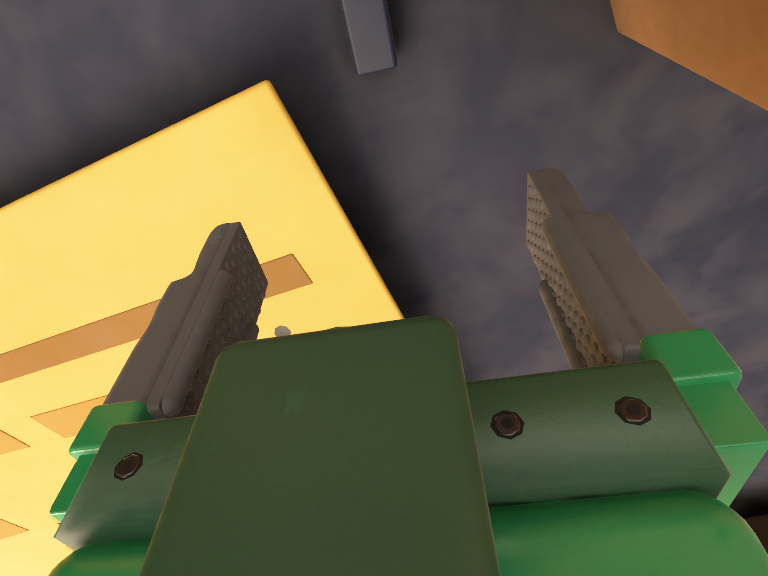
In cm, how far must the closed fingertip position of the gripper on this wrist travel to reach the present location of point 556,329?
6.5

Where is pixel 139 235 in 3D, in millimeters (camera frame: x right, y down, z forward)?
(-123, -26, 228)

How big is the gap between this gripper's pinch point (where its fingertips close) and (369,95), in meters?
0.092

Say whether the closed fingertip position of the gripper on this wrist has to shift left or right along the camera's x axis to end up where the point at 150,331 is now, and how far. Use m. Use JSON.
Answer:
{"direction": "left", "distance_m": 0.061}

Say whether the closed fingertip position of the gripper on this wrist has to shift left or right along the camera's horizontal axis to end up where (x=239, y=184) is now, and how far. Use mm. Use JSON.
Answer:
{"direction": "left", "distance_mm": 67}

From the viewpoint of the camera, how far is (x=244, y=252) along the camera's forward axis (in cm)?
15.3

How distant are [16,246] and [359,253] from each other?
0.179 metres

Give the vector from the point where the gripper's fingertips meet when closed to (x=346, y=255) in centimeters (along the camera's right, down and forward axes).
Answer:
(-2.0, 0.3, 7.6)

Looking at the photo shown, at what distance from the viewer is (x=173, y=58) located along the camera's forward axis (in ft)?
0.664

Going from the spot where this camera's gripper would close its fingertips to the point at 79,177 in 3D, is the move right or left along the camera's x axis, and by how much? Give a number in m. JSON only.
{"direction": "left", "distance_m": 0.140}

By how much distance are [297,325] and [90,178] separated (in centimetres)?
12.6

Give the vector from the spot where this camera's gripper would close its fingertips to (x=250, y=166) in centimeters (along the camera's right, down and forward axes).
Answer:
(-6.0, -3.4, 4.4)

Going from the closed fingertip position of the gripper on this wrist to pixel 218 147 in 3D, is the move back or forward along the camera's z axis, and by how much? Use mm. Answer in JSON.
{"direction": "forward", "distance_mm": 38}

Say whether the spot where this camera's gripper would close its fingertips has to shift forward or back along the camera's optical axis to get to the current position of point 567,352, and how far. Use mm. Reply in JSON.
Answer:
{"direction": "back", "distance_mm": 40}

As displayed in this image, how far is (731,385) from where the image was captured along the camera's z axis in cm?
7.6

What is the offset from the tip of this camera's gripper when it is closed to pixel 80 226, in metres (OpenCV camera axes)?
(-0.152, -0.011, 0.069)

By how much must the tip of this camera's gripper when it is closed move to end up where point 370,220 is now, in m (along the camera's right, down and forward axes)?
(-0.008, -0.019, 0.101)

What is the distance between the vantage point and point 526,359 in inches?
13.35

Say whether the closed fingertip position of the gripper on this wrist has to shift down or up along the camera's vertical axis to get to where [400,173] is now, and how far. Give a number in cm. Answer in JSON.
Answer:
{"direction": "up", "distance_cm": 4.1}

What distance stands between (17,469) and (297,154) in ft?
1.386
